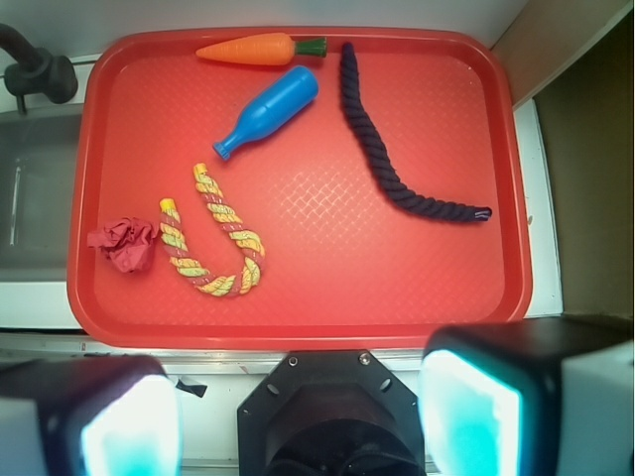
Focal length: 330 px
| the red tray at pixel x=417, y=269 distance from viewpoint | 304 millimeters |
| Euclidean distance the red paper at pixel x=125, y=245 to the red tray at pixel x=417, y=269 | 259 millimeters |
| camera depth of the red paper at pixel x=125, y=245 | 271 millimeters |
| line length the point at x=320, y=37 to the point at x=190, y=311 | 301 millimeters |
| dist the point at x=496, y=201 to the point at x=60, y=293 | 436 millimeters |
